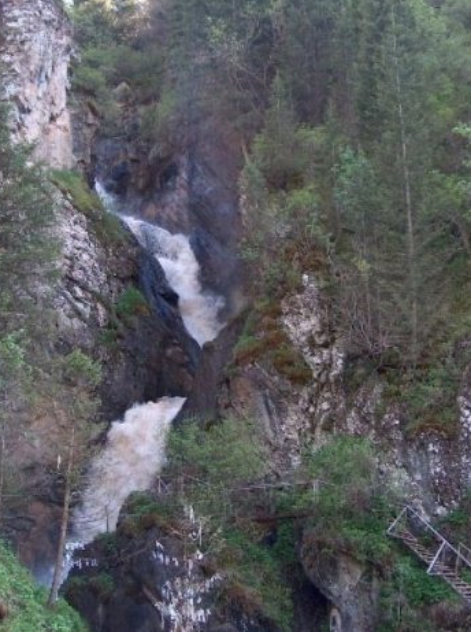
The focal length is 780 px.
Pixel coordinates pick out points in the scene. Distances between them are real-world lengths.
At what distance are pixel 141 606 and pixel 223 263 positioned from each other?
62.9 ft

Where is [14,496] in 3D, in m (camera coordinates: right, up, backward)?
(-5.99, -4.89, -20.79)

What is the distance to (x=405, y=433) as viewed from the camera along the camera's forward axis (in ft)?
75.2

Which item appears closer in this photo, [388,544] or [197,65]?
[388,544]

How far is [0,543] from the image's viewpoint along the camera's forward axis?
1607 centimetres

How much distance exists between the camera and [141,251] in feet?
120

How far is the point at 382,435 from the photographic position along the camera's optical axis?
76.7ft

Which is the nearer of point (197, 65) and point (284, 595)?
point (284, 595)

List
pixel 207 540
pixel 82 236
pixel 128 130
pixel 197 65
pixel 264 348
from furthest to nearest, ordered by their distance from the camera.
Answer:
pixel 128 130, pixel 197 65, pixel 82 236, pixel 264 348, pixel 207 540

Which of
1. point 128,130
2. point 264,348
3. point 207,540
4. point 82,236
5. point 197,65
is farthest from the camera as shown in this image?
point 128,130

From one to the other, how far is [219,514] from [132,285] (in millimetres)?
15745

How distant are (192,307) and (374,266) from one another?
13032 millimetres

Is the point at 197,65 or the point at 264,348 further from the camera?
the point at 197,65

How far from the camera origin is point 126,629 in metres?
20.5

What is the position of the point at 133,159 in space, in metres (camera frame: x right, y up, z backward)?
(-6.01, 9.18, -45.94)

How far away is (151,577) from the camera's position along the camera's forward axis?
816 inches

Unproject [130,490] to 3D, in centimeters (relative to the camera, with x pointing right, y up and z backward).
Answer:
(-367, -609, -2693)

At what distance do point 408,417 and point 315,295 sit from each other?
5.86 metres

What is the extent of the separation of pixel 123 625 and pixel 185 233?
77.3 ft

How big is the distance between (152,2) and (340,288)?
37.1m

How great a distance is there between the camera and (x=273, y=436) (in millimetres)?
24607

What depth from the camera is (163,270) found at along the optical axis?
3824 centimetres

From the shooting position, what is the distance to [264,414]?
81.9ft
